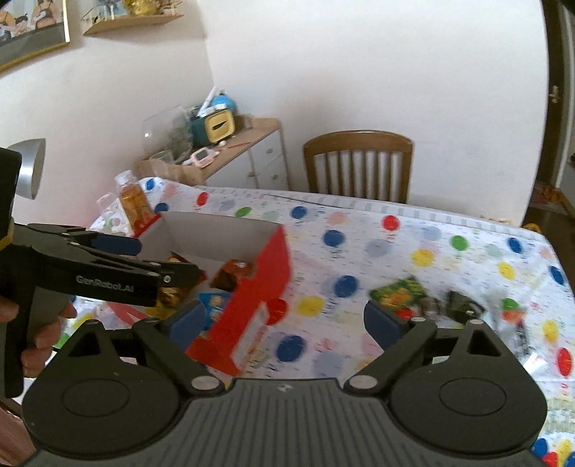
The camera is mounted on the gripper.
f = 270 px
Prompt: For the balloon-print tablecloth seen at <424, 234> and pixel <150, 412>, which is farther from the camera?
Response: The balloon-print tablecloth seen at <424, 234>.

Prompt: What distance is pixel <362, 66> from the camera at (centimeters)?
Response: 91.6 centimeters.

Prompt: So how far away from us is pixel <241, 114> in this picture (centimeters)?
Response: 128.4 centimeters.

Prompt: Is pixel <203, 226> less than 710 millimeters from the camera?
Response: Yes.

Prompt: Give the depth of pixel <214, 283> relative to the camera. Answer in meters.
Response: 0.428 meters.

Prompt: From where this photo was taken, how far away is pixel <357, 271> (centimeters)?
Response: 44.7 centimeters.

